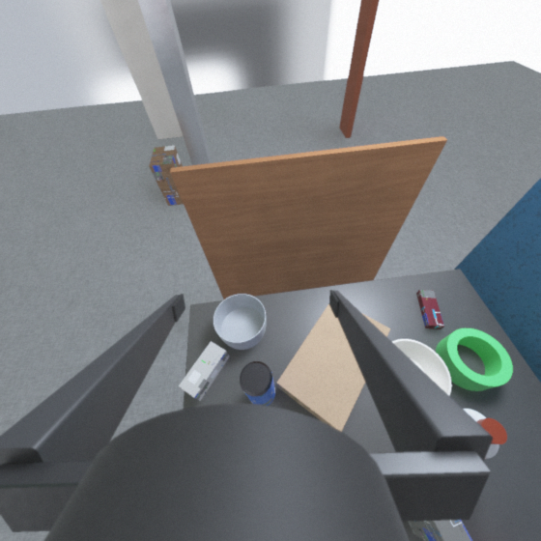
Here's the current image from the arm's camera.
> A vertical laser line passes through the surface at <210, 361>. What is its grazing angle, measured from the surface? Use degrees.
89
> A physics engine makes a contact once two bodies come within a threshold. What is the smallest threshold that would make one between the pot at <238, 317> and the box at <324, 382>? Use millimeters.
82
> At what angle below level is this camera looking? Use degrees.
54
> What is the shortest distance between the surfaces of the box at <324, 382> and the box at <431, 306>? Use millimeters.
94
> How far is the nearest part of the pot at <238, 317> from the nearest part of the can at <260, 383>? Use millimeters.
64
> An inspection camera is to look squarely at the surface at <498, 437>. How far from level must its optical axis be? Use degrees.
90
